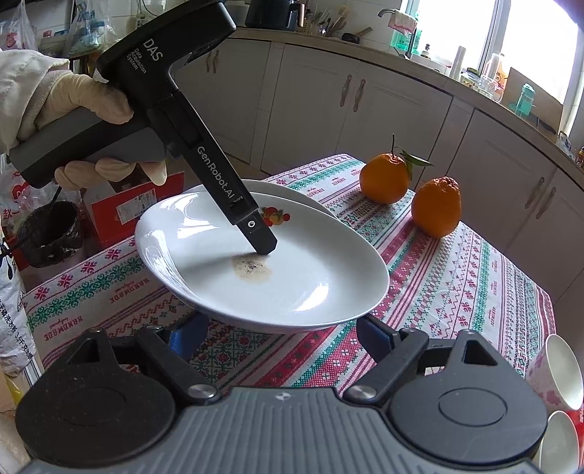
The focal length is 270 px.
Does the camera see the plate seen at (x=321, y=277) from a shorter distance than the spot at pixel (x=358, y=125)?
Yes.
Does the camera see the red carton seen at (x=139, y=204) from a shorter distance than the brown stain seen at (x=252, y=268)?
No.
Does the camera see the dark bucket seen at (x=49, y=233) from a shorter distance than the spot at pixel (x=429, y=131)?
Yes.
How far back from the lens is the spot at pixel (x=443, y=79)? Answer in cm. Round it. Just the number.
68
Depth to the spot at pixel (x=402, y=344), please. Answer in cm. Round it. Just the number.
8
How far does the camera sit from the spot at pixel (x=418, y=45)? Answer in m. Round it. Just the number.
1.02
